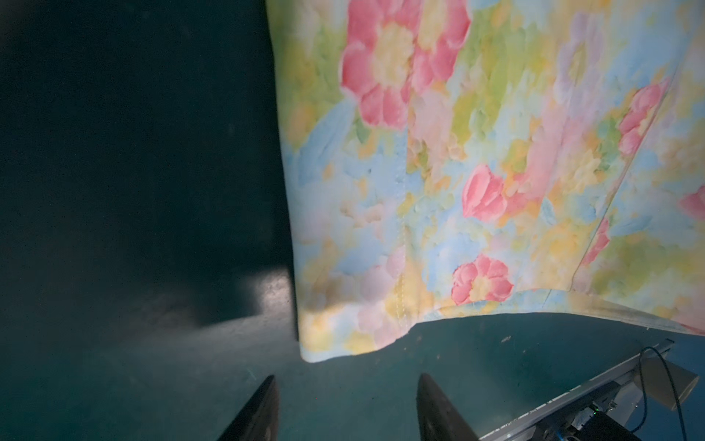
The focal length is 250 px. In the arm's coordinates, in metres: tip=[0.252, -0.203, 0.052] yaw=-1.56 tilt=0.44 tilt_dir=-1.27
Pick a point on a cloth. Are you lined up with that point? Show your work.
Cloth: pixel (490, 133)
Going straight down, the gripper lands at: (325, 320)
Offset right in the picture ≈ 0.089 m
Offset up in the picture ≈ 0.079 m
Picture right, in the arm's axes = (cos(yaw), sin(yaw)) = (cos(-1.56), sin(-1.56)) = (0.011, -1.000)
Picture up, in the arm's axes = (-sin(yaw), cos(yaw)) = (1.000, 0.011)
Move = offset right × picture right + offset up × picture up = 0.089 × (0.011, -1.000) + 0.079 × (1.000, 0.011) = (0.080, -0.088) m
Goal = tip + move = (0.252, -0.203) + (0.080, -0.088) = (0.332, -0.291) m
Length of the move = √(0.080² + (-0.088)²) = 0.119 m
Lined up (within 0.02 m)? 0.119 ≥ 0.02, so no
